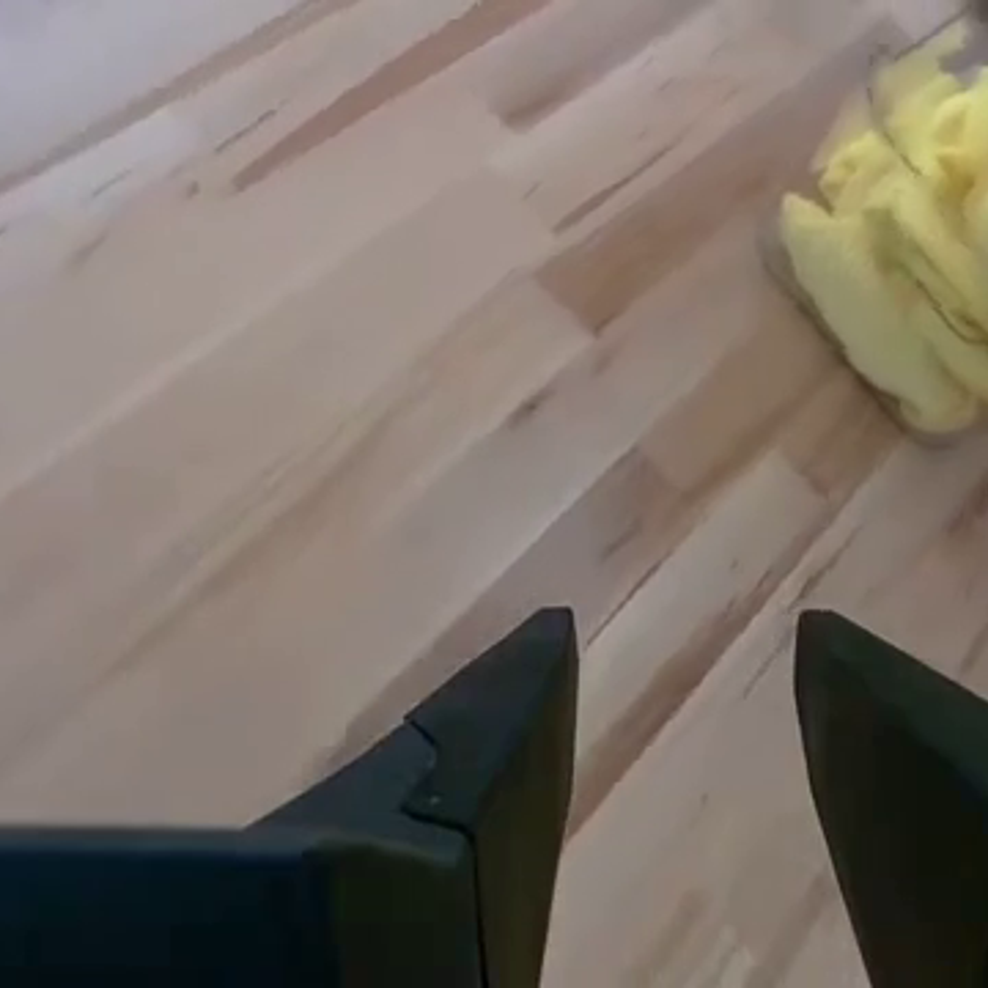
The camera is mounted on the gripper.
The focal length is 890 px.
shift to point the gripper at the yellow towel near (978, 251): right: 14 cm; up: 3 cm
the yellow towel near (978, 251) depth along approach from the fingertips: 29 cm
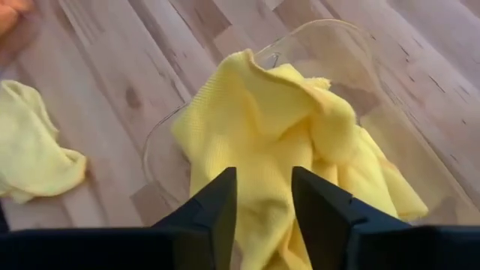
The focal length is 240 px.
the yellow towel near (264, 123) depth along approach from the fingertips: 5 cm
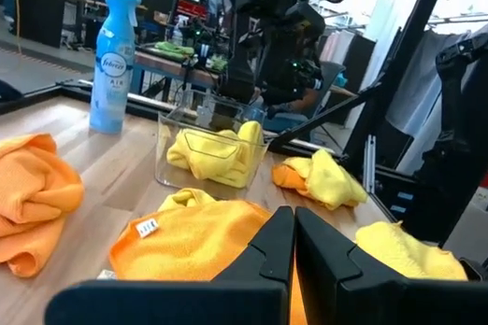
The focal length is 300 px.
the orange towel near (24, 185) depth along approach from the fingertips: 17 cm
